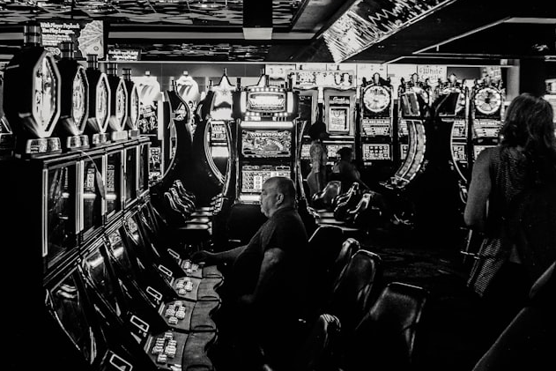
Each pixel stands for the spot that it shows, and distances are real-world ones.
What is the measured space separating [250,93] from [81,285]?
434 cm

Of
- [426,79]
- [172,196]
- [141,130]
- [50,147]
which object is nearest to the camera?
[50,147]

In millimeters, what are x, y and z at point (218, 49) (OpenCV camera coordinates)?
(-1179, -2678, 11872)

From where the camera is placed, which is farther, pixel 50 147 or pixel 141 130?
pixel 141 130

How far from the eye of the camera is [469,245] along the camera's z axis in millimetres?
7404

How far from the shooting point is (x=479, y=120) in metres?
11.0

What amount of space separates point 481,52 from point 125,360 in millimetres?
10338

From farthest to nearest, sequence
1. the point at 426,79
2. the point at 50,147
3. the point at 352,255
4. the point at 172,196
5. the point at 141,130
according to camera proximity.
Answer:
1. the point at 426,79
2. the point at 141,130
3. the point at 172,196
4. the point at 352,255
5. the point at 50,147

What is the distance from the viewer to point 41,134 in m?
2.47

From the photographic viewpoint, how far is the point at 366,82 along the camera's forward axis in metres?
12.1

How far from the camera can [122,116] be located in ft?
14.0

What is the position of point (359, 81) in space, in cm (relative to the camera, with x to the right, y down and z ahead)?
(191, -243, 1435)

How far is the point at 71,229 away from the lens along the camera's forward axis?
2.77m

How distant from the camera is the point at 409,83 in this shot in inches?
467

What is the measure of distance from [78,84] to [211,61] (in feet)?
33.4

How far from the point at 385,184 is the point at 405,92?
161 centimetres

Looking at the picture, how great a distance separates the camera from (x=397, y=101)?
11.2 meters

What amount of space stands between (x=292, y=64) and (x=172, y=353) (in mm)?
10985

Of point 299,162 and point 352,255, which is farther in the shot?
point 299,162

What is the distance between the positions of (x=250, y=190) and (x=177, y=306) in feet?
9.41

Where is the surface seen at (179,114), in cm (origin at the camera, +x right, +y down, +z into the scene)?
(-131, -95, 800)

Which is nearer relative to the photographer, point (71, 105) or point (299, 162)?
point (71, 105)

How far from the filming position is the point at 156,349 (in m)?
3.25
